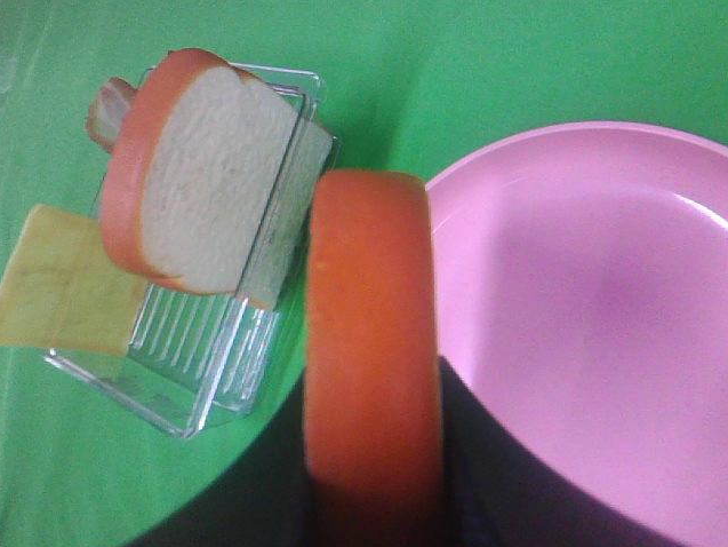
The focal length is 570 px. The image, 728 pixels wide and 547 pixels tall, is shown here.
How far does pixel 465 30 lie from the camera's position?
0.308 metres

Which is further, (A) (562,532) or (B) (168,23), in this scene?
(B) (168,23)

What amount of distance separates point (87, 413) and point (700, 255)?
368mm

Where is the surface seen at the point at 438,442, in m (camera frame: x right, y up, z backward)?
(0.011, -0.024, -0.082)

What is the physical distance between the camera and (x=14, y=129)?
499mm

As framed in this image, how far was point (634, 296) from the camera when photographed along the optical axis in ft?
0.786

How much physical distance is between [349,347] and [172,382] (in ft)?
1.010

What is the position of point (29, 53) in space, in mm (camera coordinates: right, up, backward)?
(-300, 197, -510)

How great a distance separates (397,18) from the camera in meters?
0.330

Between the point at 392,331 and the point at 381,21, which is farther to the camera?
the point at 381,21

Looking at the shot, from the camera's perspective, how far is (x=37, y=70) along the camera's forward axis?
49.9 cm

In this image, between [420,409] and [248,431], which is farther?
[248,431]

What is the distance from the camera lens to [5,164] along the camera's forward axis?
495 millimetres

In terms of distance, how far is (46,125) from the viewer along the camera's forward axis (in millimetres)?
478

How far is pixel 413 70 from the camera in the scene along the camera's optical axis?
0.319m

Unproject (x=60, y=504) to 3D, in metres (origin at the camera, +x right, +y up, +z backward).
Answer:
(-0.198, -0.150, -0.382)

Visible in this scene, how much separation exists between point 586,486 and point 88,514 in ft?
0.989

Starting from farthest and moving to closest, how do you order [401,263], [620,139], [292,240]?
[292,240] > [620,139] > [401,263]

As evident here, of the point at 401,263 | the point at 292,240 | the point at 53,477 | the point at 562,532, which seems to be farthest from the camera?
the point at 53,477

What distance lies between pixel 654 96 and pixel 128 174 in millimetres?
228

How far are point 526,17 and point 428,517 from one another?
282mm

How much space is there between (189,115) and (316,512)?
182 mm

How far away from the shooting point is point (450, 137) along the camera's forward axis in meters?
0.302
